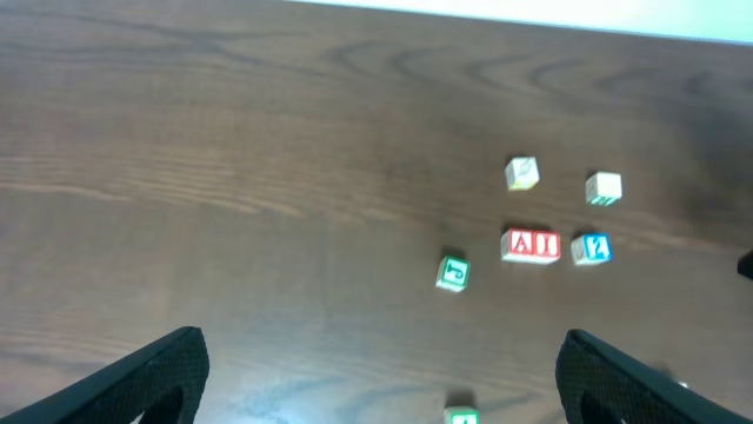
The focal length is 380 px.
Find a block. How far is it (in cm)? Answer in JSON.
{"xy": [605, 181], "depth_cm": 47.3}
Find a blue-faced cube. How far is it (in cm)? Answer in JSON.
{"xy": [590, 246], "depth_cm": 44.5}
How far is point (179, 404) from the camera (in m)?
0.084
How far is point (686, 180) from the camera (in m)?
0.510
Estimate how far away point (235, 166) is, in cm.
49.8
